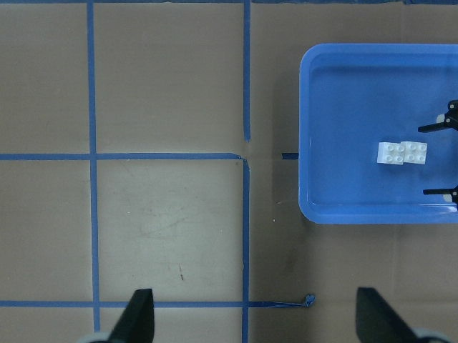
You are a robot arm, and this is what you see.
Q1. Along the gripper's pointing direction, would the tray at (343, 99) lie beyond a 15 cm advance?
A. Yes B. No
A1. A

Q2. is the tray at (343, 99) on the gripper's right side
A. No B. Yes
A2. B

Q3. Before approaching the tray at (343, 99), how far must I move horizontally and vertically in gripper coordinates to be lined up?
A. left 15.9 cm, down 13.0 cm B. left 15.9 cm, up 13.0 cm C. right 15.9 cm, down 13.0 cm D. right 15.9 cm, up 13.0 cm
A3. D

